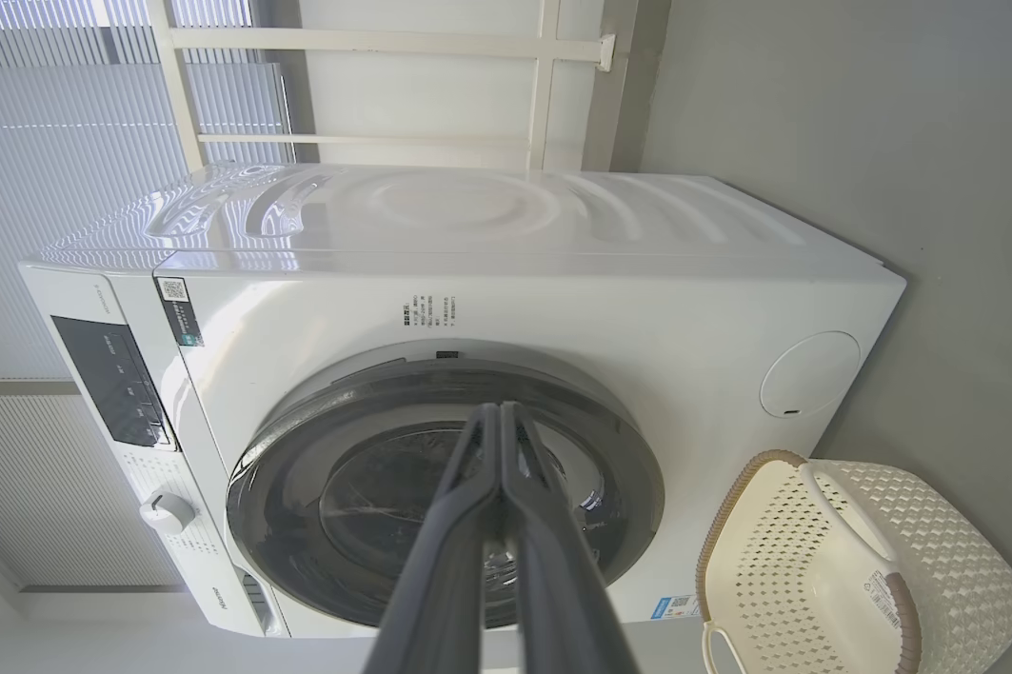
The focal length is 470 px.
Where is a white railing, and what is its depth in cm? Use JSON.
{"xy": [543, 49], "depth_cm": 95.3}
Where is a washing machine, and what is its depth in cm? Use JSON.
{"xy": [306, 306], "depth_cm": 37.6}
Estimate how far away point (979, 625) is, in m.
0.28
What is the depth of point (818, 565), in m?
0.54
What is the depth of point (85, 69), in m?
0.85
